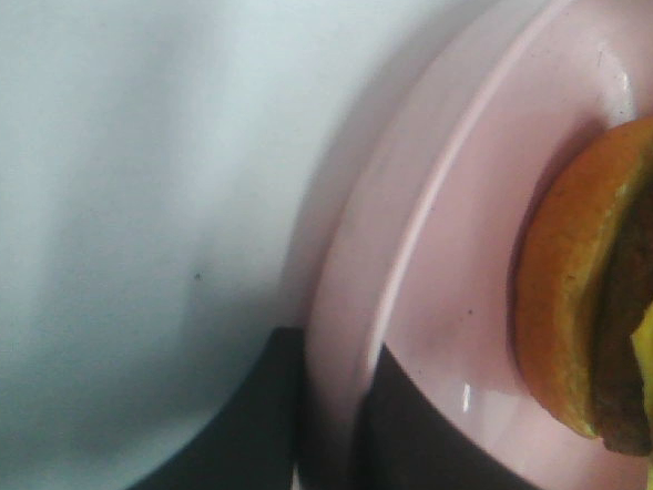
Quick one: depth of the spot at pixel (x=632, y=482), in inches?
Around 6.8 in
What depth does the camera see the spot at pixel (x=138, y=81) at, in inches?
Around 3.5 in
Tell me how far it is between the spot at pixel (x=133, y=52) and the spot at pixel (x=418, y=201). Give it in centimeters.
Around 5.1 cm
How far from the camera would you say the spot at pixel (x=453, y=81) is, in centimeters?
Around 9.6 cm
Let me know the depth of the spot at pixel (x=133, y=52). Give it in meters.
Around 0.088 m
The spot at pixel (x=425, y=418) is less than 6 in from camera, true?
Yes
